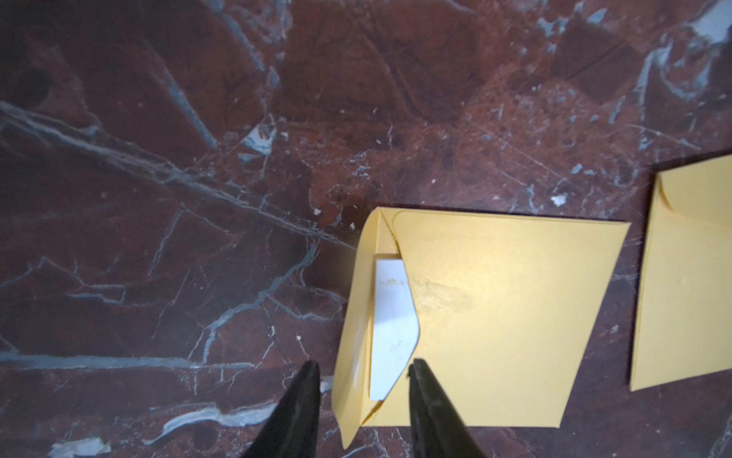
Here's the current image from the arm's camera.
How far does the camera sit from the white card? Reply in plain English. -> The distance between the lens and the white card is 4.6 inches.
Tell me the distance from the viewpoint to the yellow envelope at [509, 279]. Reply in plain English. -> From the viewpoint of this photo, the yellow envelope at [509, 279] is 4.6 inches away.
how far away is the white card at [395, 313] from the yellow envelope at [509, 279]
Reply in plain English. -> distance from the yellow envelope at [509, 279] to the white card at [395, 313] is roughly 2.1 inches
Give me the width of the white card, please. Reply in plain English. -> The span of the white card from edge to edge is 0.8 inches.
